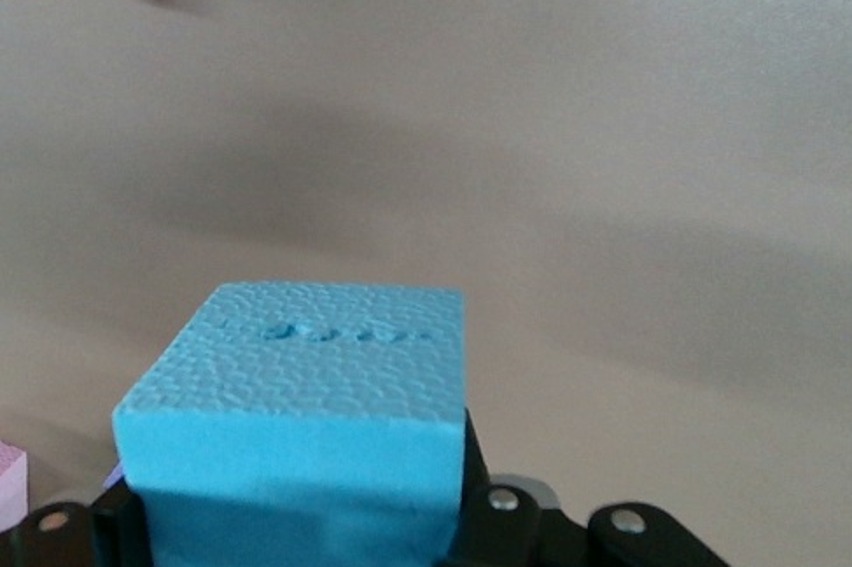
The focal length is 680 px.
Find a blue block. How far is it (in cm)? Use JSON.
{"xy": [291, 436], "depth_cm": 10.8}
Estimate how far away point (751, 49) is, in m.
0.245
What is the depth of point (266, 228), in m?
0.329
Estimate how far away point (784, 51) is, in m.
0.243
